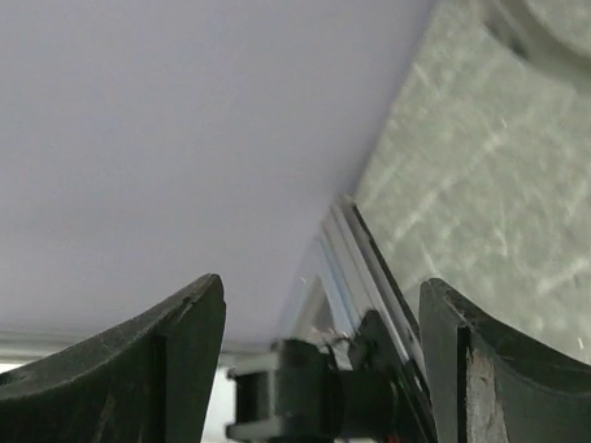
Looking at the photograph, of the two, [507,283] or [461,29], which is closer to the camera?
[507,283]

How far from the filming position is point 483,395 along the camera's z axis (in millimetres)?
64

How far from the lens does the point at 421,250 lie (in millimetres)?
481

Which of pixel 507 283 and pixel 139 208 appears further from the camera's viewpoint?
pixel 139 208

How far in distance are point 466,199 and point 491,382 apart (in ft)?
1.247

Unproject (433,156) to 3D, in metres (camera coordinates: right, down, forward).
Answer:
(0.135, -0.063, 0.489)

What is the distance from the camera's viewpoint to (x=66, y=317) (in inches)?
28.32

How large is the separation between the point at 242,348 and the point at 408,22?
1.747ft

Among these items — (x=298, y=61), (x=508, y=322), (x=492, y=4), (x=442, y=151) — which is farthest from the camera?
(x=298, y=61)

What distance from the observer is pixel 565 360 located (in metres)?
0.080

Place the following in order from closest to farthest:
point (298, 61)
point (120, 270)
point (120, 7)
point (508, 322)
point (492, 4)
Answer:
point (492, 4)
point (508, 322)
point (120, 7)
point (298, 61)
point (120, 270)

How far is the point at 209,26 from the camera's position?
0.535 meters

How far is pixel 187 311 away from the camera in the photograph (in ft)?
0.372

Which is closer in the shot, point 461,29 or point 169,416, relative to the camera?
point 169,416

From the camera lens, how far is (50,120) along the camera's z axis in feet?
1.846

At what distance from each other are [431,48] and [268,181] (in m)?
0.255

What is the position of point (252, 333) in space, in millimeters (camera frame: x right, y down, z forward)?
(-65, 175, 806)

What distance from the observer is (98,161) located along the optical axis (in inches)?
23.55

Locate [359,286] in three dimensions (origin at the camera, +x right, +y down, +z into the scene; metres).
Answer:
(0.074, 0.075, 0.586)

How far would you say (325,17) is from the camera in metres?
0.547

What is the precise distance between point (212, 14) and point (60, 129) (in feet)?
0.673

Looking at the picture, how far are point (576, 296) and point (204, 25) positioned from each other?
1.413 ft

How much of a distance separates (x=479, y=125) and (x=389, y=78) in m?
0.199
